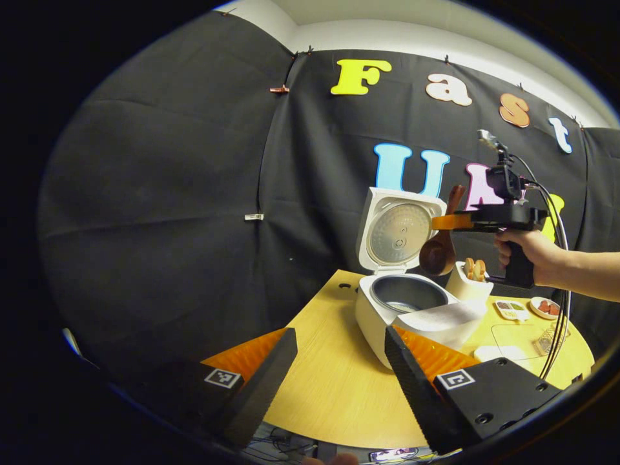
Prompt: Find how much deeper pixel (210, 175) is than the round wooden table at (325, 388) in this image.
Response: Pixel (210, 175) is 394 mm farther back.

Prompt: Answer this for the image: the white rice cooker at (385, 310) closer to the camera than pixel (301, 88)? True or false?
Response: True.

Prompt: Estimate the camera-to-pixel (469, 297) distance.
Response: Roughly 468 mm from the viewpoint.

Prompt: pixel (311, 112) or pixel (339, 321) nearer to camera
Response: Pixel (339, 321), it seems.

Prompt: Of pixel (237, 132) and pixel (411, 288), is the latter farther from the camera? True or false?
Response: False.

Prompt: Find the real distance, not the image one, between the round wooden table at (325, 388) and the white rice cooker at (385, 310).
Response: My estimate is 224 mm.

